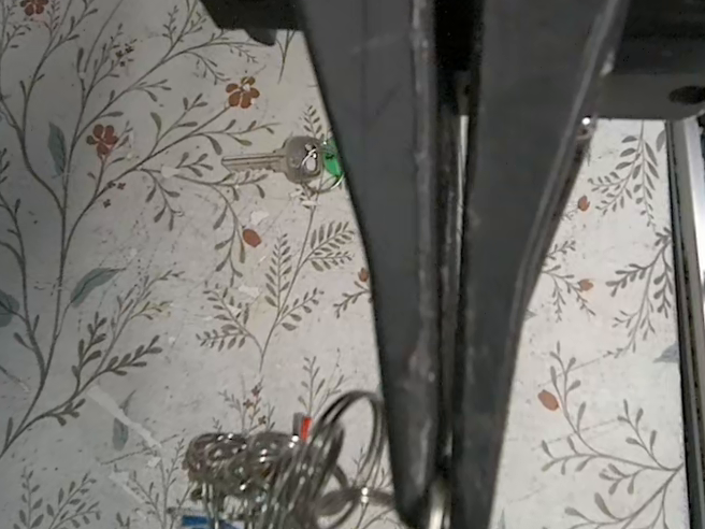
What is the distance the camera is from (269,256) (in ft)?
1.247

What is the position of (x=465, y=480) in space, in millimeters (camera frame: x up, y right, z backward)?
(-26, 15, -98)

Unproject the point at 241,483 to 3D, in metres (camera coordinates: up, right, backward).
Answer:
(-0.090, -0.048, -0.351)

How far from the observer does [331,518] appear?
34.5cm

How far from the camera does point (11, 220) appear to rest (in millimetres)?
379

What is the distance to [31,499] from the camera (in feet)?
1.136

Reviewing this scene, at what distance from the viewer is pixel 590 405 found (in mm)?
367

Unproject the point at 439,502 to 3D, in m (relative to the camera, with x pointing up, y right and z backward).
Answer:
(-0.028, 0.012, -0.099)

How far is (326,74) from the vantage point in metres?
0.099

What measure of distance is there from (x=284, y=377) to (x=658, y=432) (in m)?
0.188

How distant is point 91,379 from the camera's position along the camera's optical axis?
36.0 centimetres

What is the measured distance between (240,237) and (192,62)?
101mm

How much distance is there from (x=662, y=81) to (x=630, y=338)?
269 mm

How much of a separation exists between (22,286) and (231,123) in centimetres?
12.6

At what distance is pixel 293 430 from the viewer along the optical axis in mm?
359

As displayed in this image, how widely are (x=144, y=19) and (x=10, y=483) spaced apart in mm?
230

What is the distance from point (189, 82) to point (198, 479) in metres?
0.193

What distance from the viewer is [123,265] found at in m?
0.376
